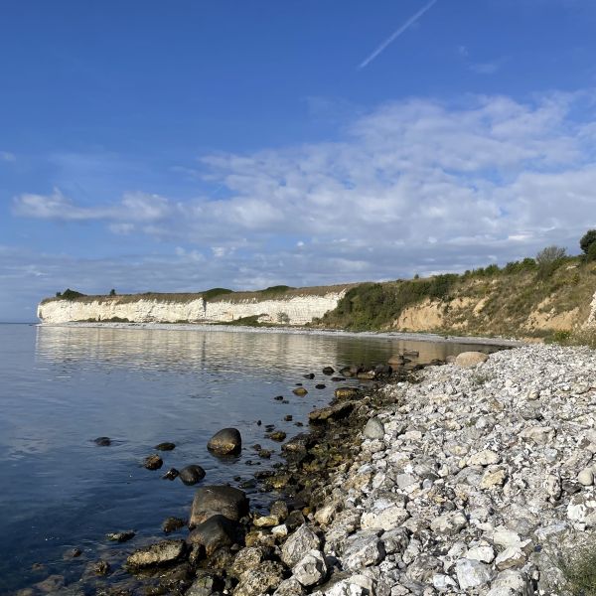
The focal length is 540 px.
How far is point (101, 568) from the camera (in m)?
9.031
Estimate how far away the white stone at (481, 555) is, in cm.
722.3
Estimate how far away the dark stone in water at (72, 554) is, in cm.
957.8
